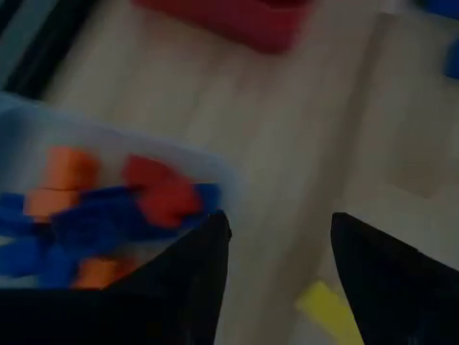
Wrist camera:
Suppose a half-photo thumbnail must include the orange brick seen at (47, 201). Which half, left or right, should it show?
left
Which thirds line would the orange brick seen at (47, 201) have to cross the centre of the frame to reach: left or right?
right
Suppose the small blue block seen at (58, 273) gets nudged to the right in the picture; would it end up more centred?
yes
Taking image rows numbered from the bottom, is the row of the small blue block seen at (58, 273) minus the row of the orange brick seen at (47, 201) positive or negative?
negative
